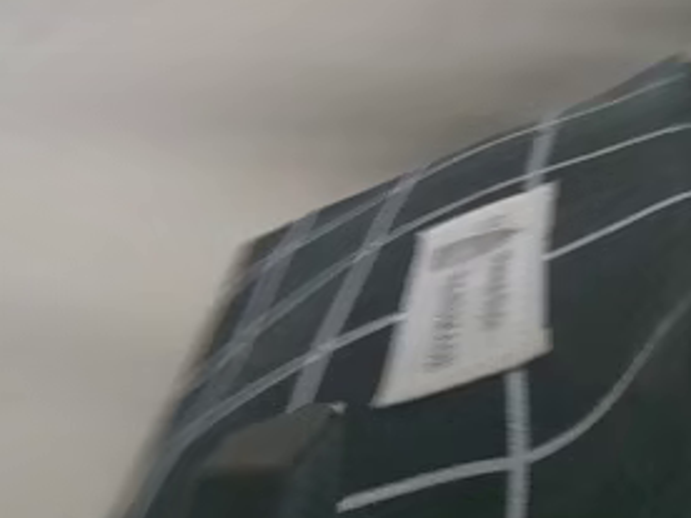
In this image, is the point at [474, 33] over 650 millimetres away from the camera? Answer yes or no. no
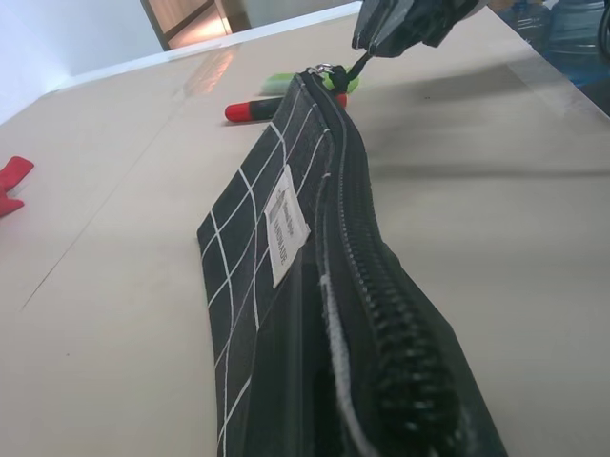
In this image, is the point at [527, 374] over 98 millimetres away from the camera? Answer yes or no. yes
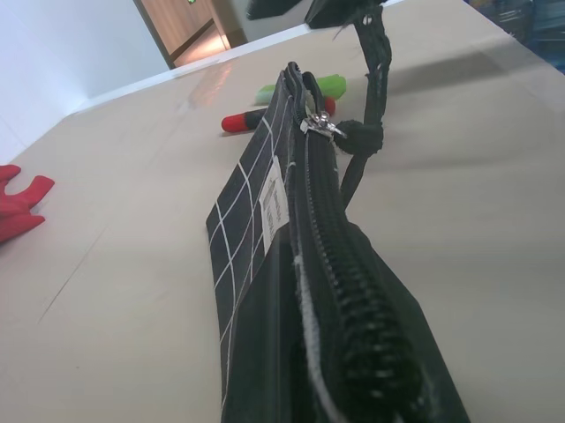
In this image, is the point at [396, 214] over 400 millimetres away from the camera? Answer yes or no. no
